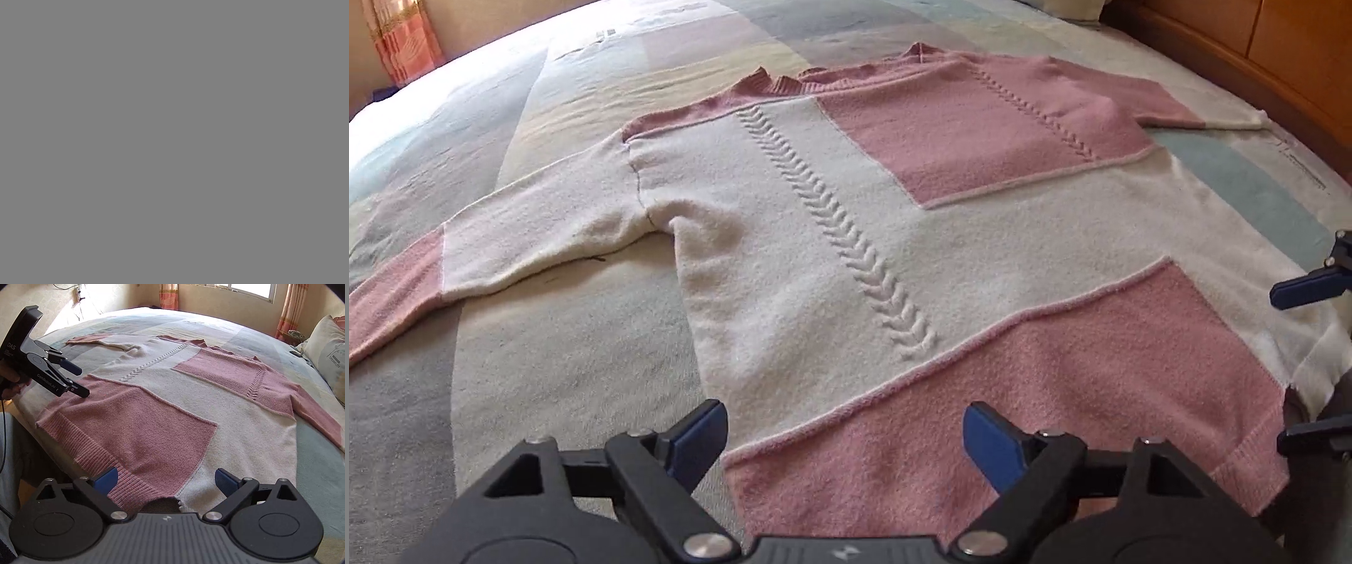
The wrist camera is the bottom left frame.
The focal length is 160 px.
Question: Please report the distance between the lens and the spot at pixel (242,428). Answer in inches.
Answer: 9.0 inches

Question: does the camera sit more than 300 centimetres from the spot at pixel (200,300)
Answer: nope

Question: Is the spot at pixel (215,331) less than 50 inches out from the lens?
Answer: yep

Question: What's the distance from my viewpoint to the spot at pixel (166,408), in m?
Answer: 0.249 metres

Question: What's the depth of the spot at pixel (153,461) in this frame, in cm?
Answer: 18.5 centimetres

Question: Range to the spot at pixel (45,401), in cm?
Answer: 26.8 centimetres

